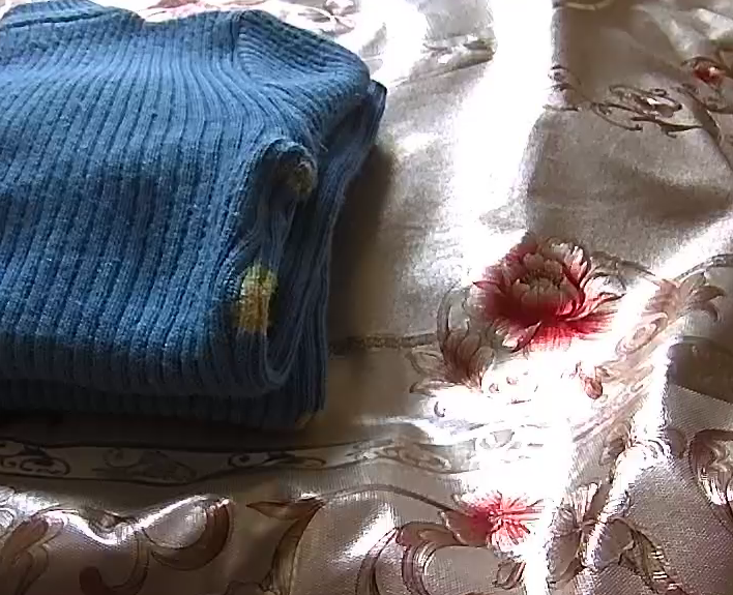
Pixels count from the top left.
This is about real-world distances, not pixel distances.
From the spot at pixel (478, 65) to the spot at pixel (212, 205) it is 0.202m.
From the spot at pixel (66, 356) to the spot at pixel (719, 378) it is 0.183m.
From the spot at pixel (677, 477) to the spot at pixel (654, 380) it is 0.038m.
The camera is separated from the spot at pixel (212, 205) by 0.223m.
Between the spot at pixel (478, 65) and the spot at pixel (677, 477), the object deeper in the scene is the spot at pixel (478, 65).
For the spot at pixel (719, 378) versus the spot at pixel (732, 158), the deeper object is the spot at pixel (732, 158).
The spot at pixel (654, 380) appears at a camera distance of 0.202m.
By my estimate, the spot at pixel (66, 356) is 0.196m from the camera.
